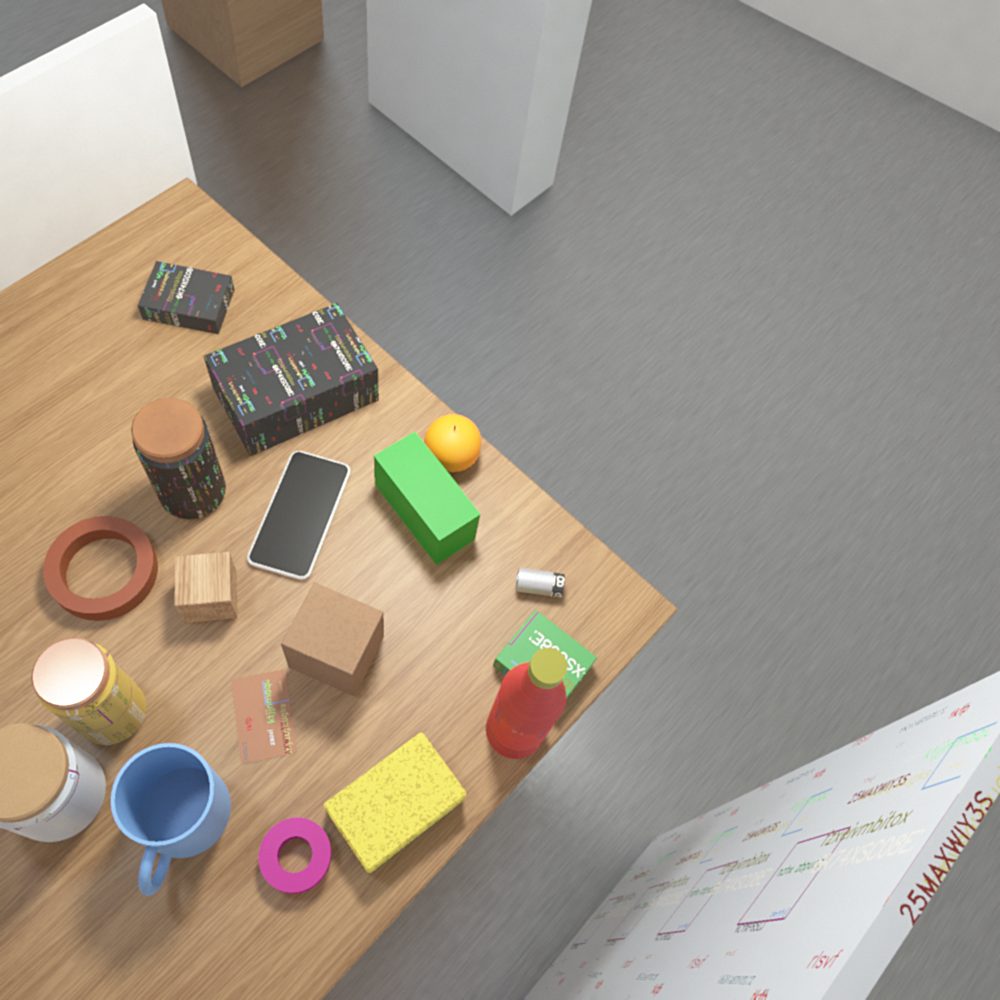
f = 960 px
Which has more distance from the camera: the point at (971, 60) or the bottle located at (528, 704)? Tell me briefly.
The point at (971, 60) is further.
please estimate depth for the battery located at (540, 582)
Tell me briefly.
Its depth is about 102.4 centimetres.
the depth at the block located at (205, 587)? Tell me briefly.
It's 95.4 centimetres away.
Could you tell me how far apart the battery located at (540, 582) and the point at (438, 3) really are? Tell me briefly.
~152.0 centimetres
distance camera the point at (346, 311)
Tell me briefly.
I'd say 215.4 centimetres.
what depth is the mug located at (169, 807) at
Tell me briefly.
Maybe 90.7 centimetres.
